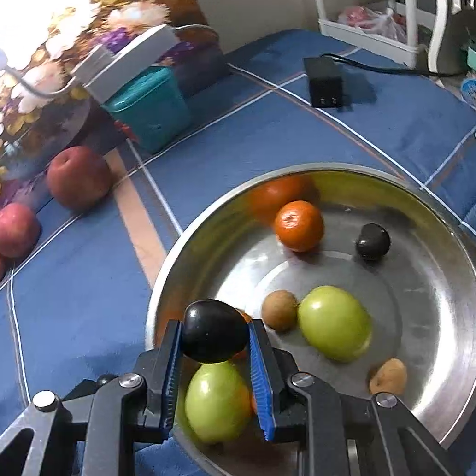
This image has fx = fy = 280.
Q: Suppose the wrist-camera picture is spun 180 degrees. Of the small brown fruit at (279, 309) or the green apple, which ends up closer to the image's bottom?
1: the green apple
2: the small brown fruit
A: 2
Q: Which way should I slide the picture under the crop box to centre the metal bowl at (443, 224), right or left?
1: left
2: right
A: 1
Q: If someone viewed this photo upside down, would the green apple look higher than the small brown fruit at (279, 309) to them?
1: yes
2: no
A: 1
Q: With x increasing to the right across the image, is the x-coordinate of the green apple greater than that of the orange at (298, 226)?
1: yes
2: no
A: 2
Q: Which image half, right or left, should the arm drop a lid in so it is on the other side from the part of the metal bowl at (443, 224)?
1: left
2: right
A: 1
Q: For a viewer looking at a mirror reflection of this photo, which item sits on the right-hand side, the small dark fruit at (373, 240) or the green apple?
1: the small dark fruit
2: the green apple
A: 2
